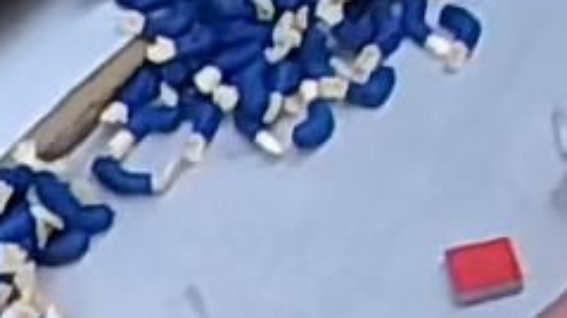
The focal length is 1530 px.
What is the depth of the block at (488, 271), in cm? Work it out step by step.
Edge pixels: (446, 279), (520, 261)
Real span: about 2.4 cm
Apparent span = sqrt((520 - 446)^2 + (279 - 261)^2) = 76 px
Depth = focal length * real span / apparent span = 1530 * 2.4 / 76 = 48.3 cm
